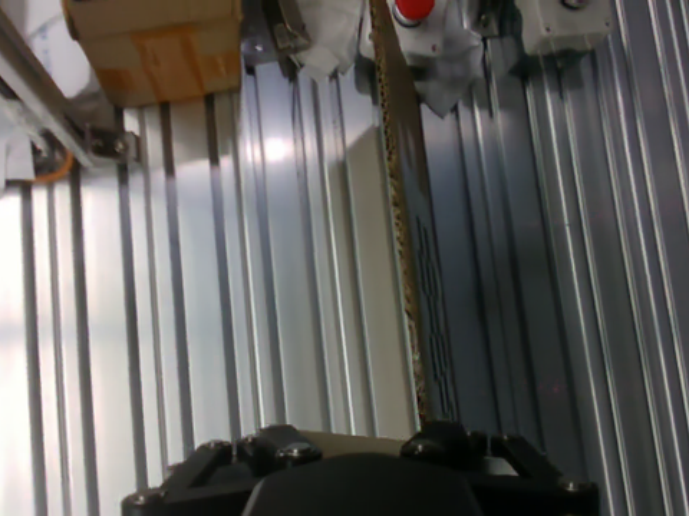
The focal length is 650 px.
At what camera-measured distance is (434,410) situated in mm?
360

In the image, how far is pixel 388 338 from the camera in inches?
23.80

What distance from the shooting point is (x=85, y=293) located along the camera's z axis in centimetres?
57.3

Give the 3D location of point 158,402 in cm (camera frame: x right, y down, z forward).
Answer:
(-16.0, 12.4, 56.9)

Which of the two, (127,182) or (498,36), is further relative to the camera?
(498,36)

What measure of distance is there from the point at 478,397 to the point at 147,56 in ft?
1.352

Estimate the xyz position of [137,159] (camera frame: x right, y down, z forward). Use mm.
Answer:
(-187, -89, 595)

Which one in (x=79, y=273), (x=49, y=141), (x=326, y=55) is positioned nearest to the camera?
(x=49, y=141)

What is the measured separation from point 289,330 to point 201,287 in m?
0.087

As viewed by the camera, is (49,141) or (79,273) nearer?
(49,141)

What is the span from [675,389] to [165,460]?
0.489 m

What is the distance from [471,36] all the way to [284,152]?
221 mm

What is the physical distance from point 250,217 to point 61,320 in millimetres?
183

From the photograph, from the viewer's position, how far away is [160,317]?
1.900 feet

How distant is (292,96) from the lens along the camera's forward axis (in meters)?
0.625

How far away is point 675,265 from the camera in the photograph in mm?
657

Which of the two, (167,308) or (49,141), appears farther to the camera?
(167,308)

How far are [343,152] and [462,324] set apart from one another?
7.94 inches

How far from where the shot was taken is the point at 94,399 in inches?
22.12

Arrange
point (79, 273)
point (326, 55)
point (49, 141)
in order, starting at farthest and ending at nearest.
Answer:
point (326, 55) > point (79, 273) > point (49, 141)

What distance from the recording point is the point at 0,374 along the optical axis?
55.4 centimetres

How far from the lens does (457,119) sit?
64.7cm

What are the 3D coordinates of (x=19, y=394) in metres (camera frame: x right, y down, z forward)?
(-0.269, 0.114, 0.554)
